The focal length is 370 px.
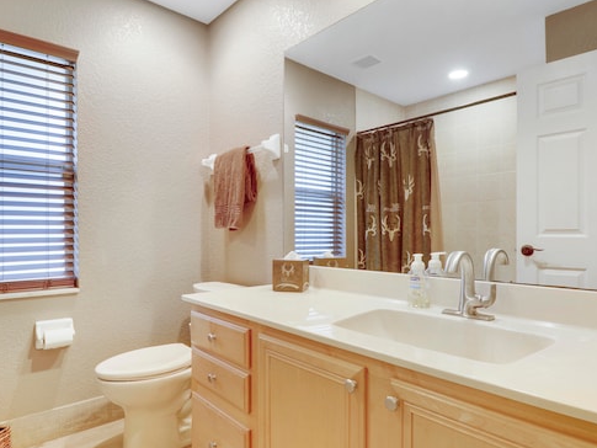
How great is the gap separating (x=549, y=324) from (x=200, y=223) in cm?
206

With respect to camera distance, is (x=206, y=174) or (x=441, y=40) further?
(x=206, y=174)

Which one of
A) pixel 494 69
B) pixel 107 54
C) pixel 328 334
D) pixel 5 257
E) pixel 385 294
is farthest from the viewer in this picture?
pixel 107 54

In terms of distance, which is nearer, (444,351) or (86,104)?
(444,351)

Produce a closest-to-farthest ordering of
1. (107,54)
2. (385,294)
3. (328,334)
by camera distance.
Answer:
(328,334) → (385,294) → (107,54)

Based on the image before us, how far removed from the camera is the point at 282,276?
177 cm

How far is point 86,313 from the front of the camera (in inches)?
80.8

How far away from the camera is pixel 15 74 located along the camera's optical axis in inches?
75.3

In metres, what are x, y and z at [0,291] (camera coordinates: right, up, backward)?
(-1.52, -0.34, -1.81)

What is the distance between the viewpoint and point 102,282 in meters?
2.12

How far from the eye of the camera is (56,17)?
2.01m

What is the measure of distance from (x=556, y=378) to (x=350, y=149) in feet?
4.09

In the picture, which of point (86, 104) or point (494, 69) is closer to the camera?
point (494, 69)

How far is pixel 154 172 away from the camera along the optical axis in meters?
2.35

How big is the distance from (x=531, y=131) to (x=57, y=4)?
240cm

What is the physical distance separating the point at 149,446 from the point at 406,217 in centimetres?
167

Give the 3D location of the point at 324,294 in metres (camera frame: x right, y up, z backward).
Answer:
(0.12, -0.32, -1.65)

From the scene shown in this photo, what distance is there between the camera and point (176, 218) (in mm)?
2432

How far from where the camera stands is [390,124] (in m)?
1.59

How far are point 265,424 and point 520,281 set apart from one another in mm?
959

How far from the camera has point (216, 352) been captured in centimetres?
143

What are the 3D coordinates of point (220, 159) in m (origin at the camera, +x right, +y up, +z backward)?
(-0.49, 0.40, -2.30)

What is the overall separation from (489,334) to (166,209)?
1979 millimetres
